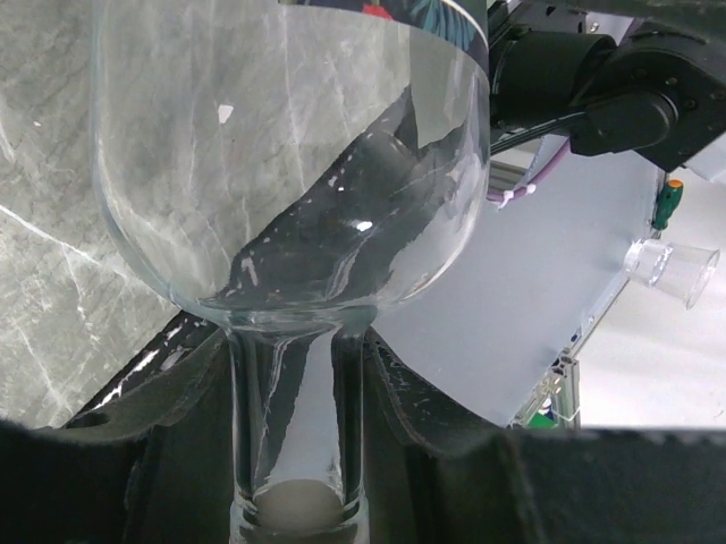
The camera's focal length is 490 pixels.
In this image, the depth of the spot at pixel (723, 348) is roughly 128 centimetres.
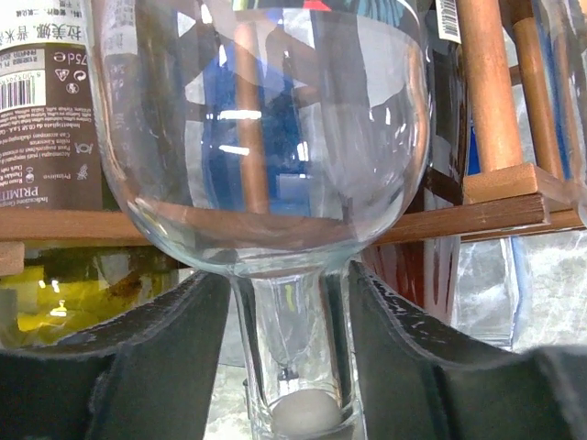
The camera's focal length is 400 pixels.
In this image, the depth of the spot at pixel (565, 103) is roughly 15 centimetres.
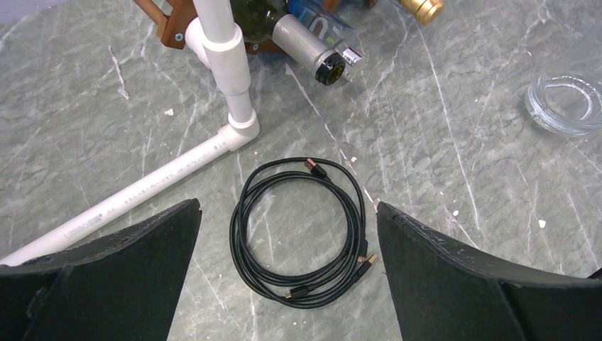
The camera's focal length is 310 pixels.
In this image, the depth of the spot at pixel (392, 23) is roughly 48 centimetres.
